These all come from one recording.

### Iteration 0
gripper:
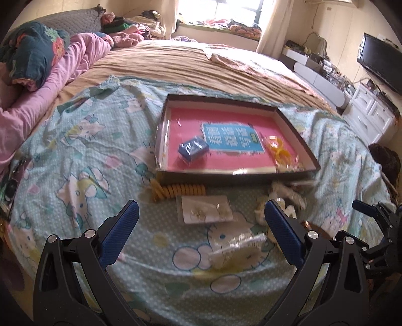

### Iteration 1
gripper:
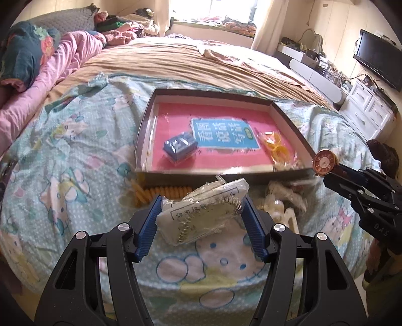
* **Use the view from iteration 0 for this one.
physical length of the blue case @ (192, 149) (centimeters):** 5
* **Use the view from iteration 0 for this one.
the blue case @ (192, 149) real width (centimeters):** 3
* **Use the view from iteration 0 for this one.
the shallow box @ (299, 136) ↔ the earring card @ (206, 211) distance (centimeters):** 28
